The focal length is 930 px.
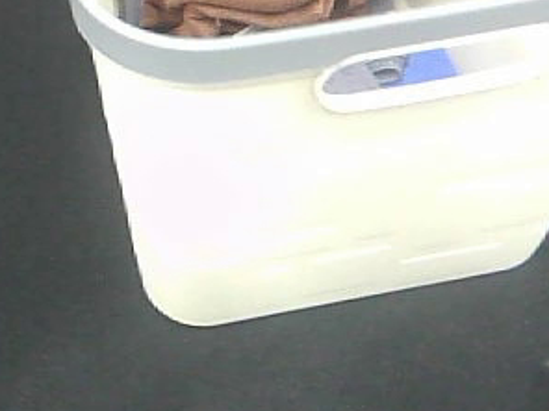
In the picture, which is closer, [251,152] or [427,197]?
[251,152]

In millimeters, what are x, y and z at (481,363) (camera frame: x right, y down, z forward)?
(103, 80, 488)

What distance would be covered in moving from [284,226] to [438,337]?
0.412 ft

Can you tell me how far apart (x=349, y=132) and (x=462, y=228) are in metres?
0.119

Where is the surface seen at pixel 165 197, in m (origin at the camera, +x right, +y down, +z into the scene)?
(-0.046, -0.004, 0.389)

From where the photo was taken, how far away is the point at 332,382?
473 millimetres

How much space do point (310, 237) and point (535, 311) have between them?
0.147 meters

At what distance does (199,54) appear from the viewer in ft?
1.012

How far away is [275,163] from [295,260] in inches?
3.40

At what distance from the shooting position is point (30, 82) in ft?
1.941

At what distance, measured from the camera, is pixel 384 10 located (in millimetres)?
629

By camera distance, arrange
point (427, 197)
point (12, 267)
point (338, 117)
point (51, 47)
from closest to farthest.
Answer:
point (338, 117)
point (427, 197)
point (12, 267)
point (51, 47)

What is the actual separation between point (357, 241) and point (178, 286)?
0.293 ft

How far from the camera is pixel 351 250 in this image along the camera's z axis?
0.453 metres

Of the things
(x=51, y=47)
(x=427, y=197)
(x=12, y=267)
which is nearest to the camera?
(x=427, y=197)

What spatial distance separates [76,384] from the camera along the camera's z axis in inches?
18.13

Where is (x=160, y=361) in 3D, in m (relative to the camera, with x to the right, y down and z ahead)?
(-0.058, 0.080, 0.473)

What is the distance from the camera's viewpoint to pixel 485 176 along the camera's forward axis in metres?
0.423

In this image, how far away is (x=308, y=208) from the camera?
408 millimetres

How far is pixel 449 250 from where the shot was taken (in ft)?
1.574

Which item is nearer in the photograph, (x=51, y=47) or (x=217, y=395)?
(x=217, y=395)

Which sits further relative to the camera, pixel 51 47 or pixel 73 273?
pixel 51 47

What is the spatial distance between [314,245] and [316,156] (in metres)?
0.074
